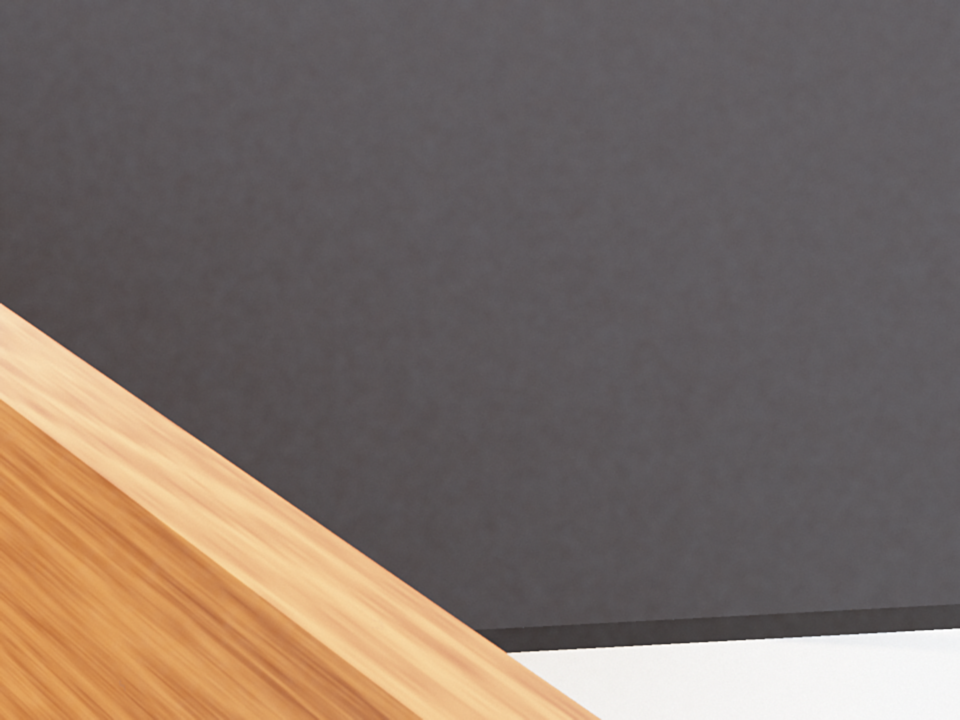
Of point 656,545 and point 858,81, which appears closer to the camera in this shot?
point 858,81

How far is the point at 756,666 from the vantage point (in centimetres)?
110.3

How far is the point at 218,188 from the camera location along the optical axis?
85.3cm

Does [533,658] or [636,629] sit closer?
[636,629]

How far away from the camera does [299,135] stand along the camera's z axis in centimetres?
84.6

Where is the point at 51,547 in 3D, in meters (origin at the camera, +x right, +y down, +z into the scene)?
(-0.081, 0.036, 0.468)

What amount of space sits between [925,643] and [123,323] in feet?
1.408

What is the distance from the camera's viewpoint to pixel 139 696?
0.452m

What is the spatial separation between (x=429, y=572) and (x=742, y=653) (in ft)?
0.804

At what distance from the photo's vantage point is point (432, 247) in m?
0.864

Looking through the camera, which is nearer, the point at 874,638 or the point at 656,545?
the point at 656,545

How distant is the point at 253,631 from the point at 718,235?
485 mm

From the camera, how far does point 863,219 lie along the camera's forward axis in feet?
2.827

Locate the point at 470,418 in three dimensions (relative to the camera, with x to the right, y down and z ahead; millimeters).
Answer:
(-3, 21, 892)

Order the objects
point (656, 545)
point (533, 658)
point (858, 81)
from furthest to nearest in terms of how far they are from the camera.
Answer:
point (533, 658), point (656, 545), point (858, 81)

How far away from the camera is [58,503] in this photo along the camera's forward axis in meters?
0.458

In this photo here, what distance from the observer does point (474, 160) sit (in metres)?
0.850

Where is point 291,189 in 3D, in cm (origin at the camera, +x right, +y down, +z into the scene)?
(-6.5, -5.9, 85.4)

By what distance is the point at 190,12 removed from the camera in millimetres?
827

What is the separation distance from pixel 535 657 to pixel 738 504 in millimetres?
238

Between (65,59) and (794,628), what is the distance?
343mm

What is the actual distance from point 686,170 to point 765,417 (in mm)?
100

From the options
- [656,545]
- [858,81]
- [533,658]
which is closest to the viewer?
[858,81]
